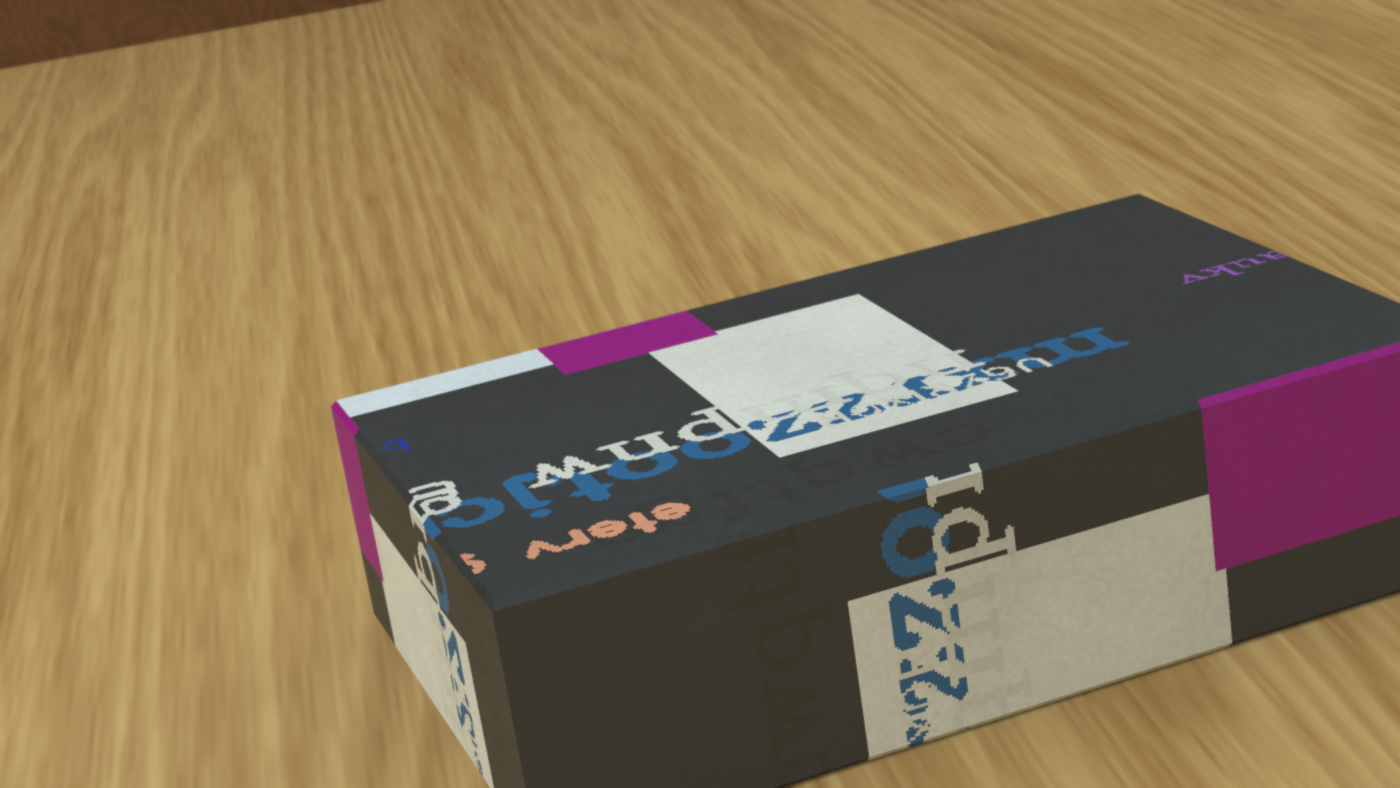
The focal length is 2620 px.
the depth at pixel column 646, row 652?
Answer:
11.0in
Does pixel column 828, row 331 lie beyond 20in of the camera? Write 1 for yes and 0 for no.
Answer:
0
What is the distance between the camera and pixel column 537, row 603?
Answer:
10.7in
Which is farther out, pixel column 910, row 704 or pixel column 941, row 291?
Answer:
pixel column 941, row 291
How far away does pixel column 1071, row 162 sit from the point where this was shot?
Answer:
19.8in
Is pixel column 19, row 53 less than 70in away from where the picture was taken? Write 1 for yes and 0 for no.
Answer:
1
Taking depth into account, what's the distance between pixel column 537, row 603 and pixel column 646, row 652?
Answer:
0.6in
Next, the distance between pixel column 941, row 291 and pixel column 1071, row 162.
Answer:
6.6in
